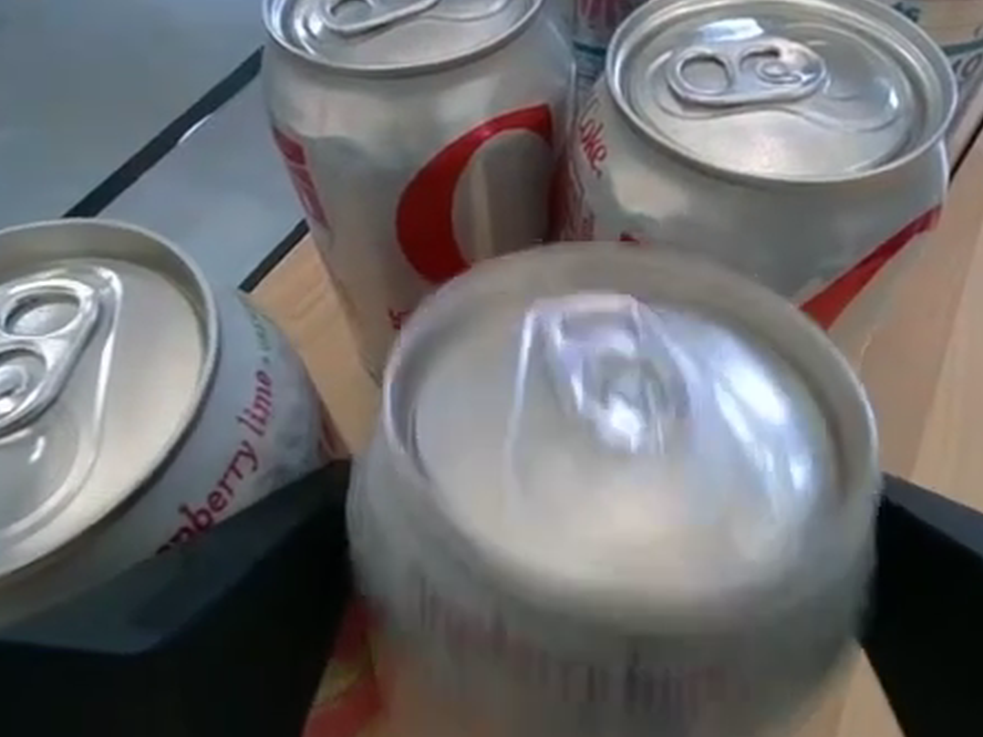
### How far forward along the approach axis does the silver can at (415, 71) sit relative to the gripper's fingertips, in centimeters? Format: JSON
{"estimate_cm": 3.7}

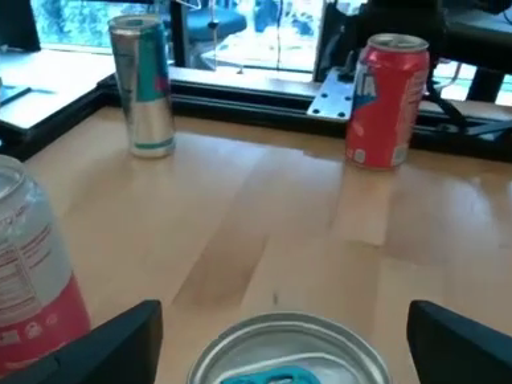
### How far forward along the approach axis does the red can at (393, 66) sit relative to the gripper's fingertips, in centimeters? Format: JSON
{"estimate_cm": 31.4}

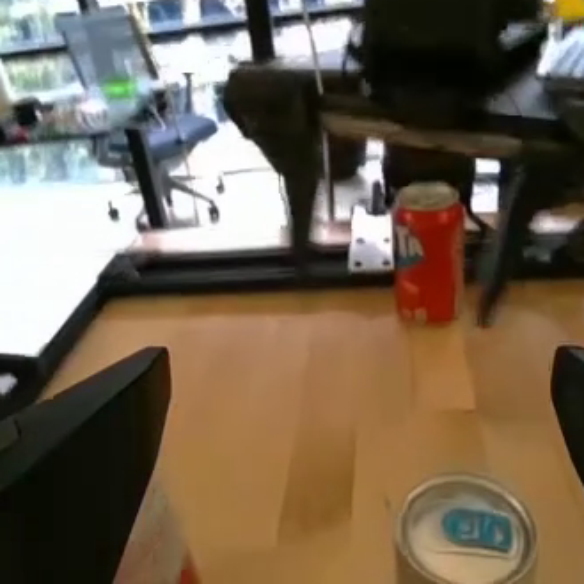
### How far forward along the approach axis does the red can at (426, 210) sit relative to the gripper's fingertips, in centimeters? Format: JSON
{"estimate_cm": 38.0}

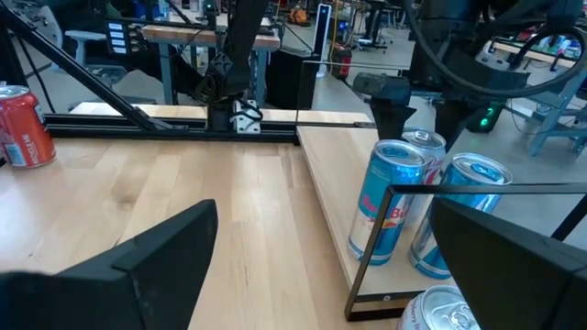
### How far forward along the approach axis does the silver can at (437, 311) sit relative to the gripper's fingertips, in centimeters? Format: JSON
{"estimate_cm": 6.3}

